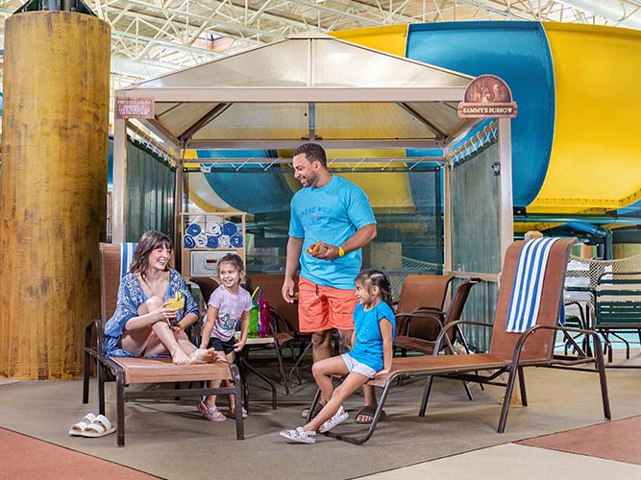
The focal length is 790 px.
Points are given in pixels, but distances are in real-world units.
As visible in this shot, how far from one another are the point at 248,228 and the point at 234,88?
2903 millimetres

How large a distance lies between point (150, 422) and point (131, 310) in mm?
588

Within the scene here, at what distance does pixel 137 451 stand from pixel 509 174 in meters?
2.84

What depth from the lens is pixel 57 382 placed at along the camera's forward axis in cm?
537

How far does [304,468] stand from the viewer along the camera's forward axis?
3102 mm

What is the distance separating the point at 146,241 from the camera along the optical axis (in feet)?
13.1

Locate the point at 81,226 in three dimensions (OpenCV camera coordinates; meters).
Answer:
(-1.72, -0.10, 5.60)

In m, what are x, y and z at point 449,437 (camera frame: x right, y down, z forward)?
(0.61, 0.93, 3.75)

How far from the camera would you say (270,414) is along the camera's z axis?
4304 millimetres

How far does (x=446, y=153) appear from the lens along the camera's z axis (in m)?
7.02

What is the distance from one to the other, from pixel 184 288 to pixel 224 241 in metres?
2.76

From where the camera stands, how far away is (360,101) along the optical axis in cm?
509

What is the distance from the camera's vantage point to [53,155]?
18.1 feet

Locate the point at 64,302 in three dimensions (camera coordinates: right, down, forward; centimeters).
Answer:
(-180, 44, 548)

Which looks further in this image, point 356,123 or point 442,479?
point 356,123

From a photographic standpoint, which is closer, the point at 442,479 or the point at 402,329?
the point at 442,479

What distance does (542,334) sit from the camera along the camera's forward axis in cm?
420

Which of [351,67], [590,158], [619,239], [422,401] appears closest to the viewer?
[422,401]

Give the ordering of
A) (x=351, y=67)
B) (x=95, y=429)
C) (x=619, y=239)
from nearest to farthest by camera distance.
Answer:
(x=95, y=429), (x=351, y=67), (x=619, y=239)

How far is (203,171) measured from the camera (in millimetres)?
7518

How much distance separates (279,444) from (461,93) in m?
2.59

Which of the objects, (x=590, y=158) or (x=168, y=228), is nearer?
(x=168, y=228)

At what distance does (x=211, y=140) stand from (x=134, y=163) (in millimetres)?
1609
